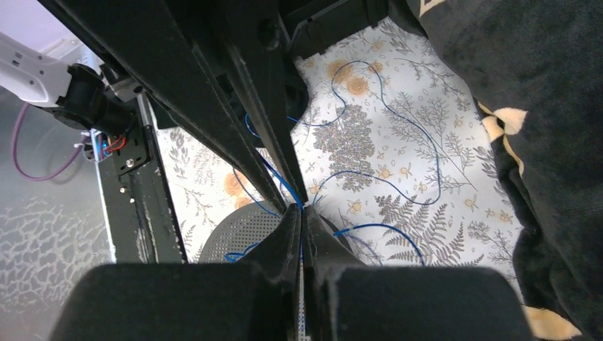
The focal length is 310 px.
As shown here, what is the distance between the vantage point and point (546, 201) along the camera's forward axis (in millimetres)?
290

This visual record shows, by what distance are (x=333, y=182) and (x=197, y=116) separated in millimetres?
346

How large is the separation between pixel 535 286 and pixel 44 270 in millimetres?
749

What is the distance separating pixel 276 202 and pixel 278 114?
42 mm

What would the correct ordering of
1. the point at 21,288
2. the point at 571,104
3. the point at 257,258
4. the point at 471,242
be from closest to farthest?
the point at 257,258, the point at 571,104, the point at 471,242, the point at 21,288

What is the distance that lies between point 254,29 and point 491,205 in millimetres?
381

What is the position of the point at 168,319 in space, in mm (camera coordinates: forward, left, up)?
(30, 13, -14)

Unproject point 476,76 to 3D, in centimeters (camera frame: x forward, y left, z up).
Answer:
(33.5, -18.8, 10.7)

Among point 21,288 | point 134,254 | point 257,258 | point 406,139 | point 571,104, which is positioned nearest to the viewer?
point 257,258

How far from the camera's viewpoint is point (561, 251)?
11.63 inches

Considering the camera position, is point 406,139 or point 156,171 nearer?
point 406,139

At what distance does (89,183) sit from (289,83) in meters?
0.418

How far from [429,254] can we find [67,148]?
68.2 cm

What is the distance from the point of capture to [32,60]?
1.281 feet

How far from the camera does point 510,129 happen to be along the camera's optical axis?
12.68 inches

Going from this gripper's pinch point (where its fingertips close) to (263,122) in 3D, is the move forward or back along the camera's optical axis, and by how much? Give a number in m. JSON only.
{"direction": "back", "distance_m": 0.031}

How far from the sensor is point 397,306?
0.101ft

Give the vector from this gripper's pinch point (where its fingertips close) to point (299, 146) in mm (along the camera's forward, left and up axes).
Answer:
(317, 6, 60)

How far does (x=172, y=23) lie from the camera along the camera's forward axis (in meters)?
0.083

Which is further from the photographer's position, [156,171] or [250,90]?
[156,171]

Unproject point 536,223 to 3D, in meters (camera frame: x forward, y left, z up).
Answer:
(0.341, -0.260, -0.055)

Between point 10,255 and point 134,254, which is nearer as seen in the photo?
point 134,254

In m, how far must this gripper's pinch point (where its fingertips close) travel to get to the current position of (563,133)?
0.249

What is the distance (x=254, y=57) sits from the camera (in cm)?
10.2

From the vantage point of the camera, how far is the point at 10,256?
0.578 metres

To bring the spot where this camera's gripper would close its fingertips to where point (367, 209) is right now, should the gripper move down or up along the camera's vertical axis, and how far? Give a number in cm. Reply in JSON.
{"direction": "down", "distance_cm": 2.9}

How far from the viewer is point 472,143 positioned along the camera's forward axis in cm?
39.8
